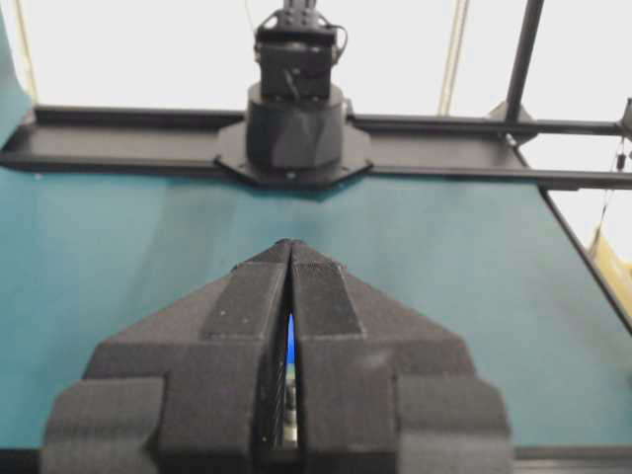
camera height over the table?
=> It's 0.369 m up.
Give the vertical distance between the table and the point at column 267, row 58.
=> Its height is 0.168 m.
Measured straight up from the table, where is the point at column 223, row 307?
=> It's 0.313 m up.
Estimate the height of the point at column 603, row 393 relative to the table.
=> Its height is 0.000 m.
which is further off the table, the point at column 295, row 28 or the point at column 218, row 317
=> It's the point at column 218, row 317.
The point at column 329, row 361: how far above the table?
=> Its height is 0.319 m.
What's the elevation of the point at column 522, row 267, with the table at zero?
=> It's 0.000 m up.
